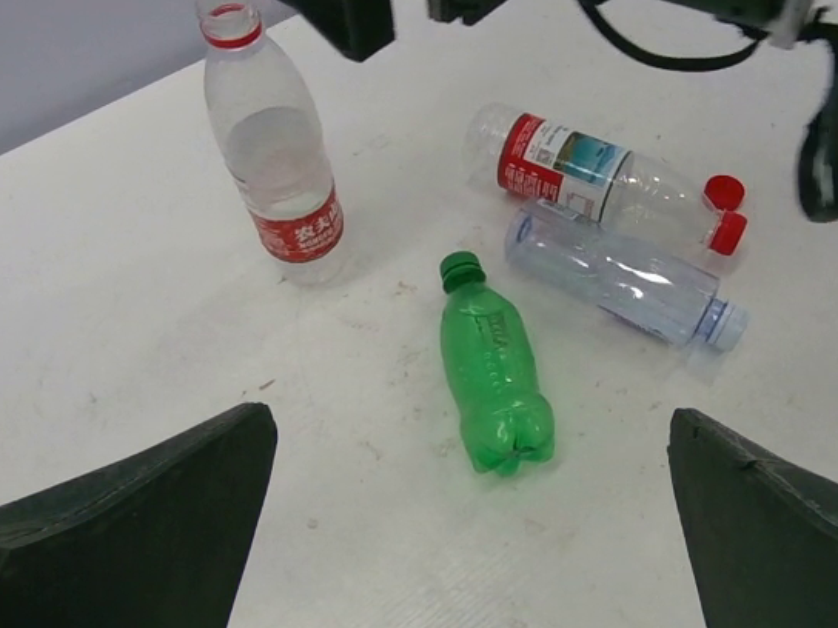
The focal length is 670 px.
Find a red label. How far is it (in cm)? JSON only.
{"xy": [298, 239], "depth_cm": 46.0}
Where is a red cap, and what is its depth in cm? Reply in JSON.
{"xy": [729, 231], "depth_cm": 49.1}
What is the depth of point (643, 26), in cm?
66.8
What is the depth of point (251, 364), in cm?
48.9
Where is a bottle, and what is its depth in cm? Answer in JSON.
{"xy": [507, 419], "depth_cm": 40.9}
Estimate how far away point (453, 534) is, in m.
0.428
